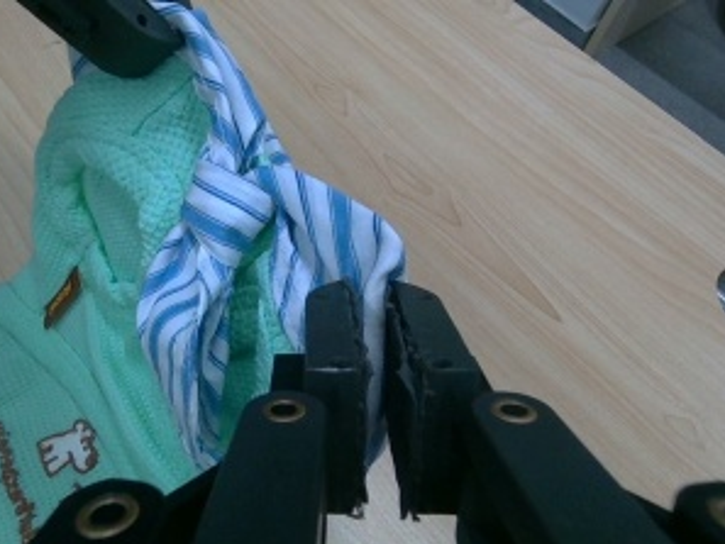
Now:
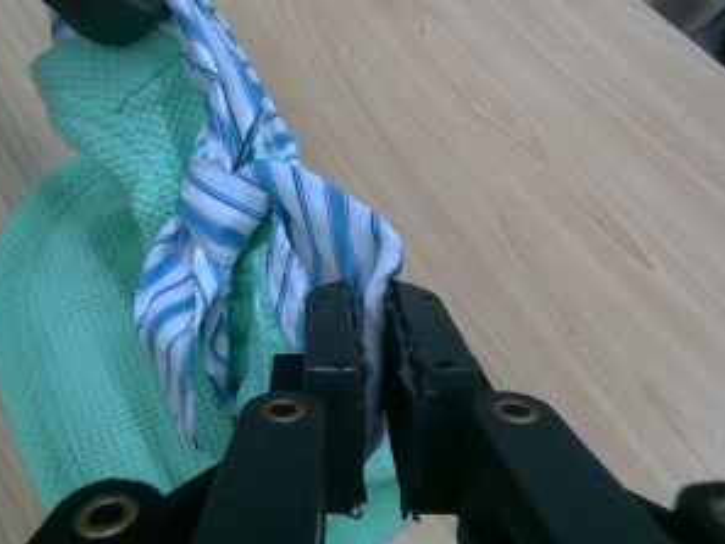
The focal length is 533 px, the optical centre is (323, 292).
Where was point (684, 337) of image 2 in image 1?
[588, 386]
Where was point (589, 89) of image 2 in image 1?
[507, 144]
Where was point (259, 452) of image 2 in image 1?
on the gripper
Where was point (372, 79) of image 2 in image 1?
hidden
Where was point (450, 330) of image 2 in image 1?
on the gripper
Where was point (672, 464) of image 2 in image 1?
hidden
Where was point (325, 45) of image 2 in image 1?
hidden
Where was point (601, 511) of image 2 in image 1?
on the gripper
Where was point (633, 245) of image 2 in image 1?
[542, 299]
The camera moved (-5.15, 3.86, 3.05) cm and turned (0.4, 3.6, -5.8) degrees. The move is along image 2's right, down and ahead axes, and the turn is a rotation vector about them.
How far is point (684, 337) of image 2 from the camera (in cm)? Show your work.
Same point in image 1: (588, 386)
Lens distortion: small
With the camera's turn undone = (588, 386) rotated by (-0.4, -3.6, 5.8) degrees = (537, 411)
Shift in x = 537 − 684 = -147 px
Pixels from centre = 537 − 323 = 214 px
Depth = (focal length × move right − pixels from centre × move ahead) / shift = (533 × (-5.15) − 214 × 3.05) / (-147) = (-2744.95 − 652.7) / (-147) = -3397.65 / (-147) = 23.1 cm
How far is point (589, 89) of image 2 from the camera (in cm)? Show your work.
Same point in image 1: (507, 144)
Lens distortion: small
With the camera's turn undone = (507, 144) rotated by (-0.4, -3.6, 5.8) degrees = (483, 168)
Shift in x = 483 − 589 = -106 px
Pixels from centre = 483 − 323 = 160 px
Depth = (focal length × move right − pixels from centre × move ahead) / shift = (533 × (-5.15) − 160 × 3.05) / (-106) = (-2744.95 − 488) / (-106) = -3232.95 / (-106) = 30.5 cm
